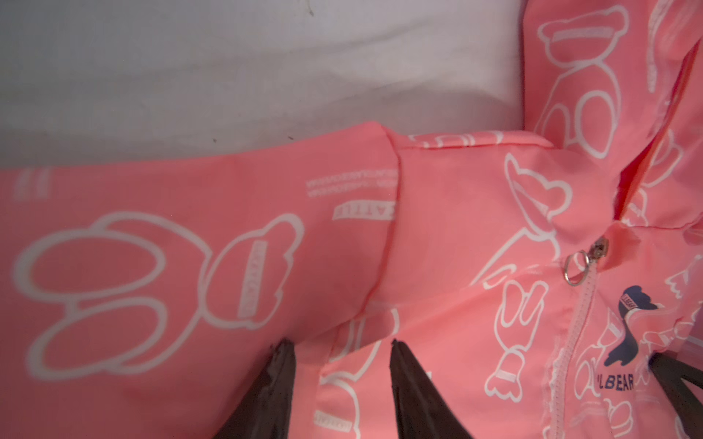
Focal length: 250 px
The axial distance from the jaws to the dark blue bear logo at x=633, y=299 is 7.5 centimeters.
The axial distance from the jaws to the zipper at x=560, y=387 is 3.4 centimeters.
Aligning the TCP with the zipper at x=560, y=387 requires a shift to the right.
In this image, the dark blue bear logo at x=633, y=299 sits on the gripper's right.
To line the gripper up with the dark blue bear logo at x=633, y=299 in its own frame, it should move 21.4 centimeters right and 4.7 centimeters down.
